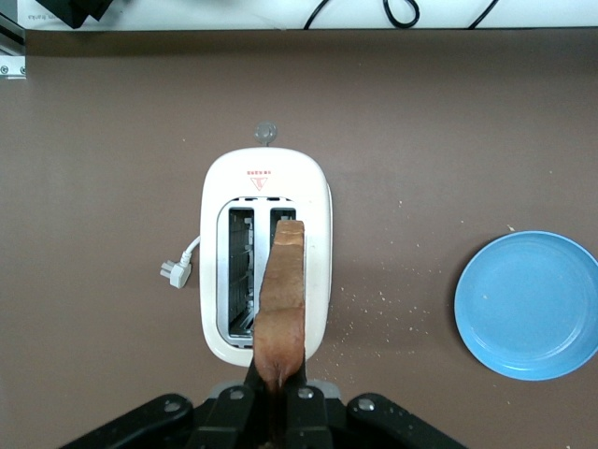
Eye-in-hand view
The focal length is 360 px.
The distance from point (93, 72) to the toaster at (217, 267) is 385mm.
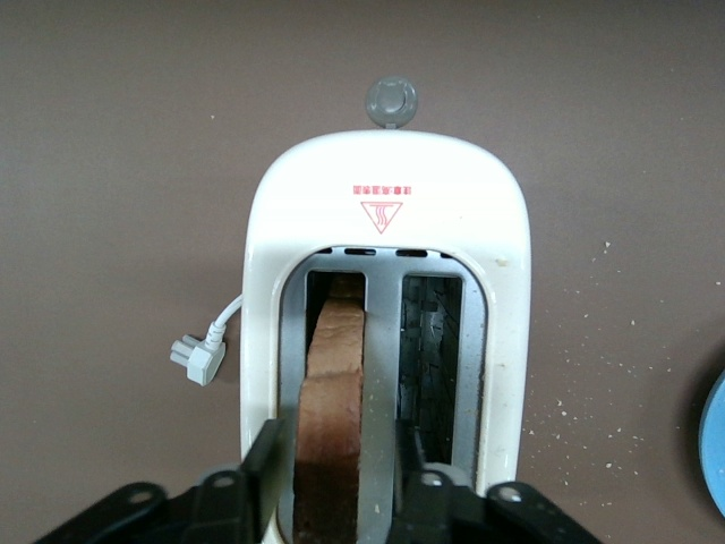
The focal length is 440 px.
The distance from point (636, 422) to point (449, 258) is 271mm.
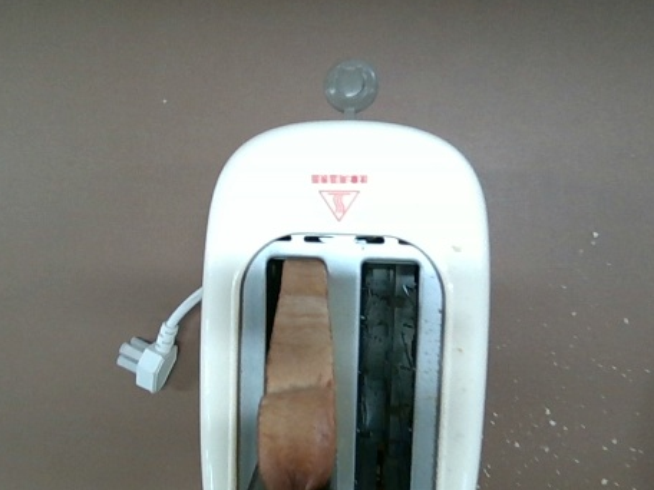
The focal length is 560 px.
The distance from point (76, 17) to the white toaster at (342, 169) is 291mm.
